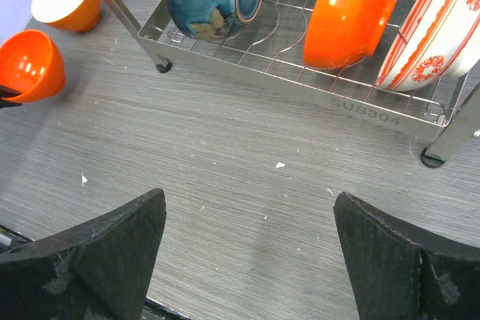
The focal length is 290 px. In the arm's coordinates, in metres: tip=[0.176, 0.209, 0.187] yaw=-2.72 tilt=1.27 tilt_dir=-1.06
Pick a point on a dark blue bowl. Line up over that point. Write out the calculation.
Dark blue bowl: pixel (210, 20)
Going straight down, the gripper lands at: (296, 240)
Gap right in the picture ≈ -0.066 m
Gap up in the picture ≈ 0.218 m
Picture right, in the arm's axes = (cos(yaw), sin(yaw)) = (cos(-2.72), sin(-2.72)) = (-0.912, -0.409)
Picture up, in the arm's axes = (-sin(yaw), cos(yaw)) = (0.409, -0.912)
Move = gap right × picture right + gap up × picture up = -0.066 × (-0.912, -0.409) + 0.218 × (0.409, -0.912) = (0.149, -0.172) m
New position = tip + move = (0.176, 0.209) + (0.149, -0.172) = (0.325, 0.037) m
Length of the move = √(0.149² + (-0.172)²) = 0.228 m
Lined up already (within 0.02 m)? 0.228 ≥ 0.02, so no
